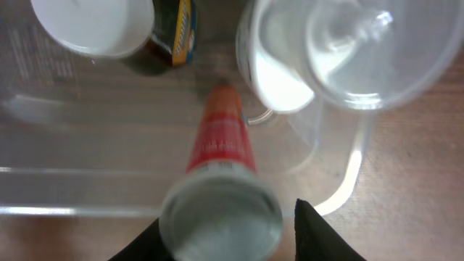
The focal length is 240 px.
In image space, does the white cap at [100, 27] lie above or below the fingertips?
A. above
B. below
A
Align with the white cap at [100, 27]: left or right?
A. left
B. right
A
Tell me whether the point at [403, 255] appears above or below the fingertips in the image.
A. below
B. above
A
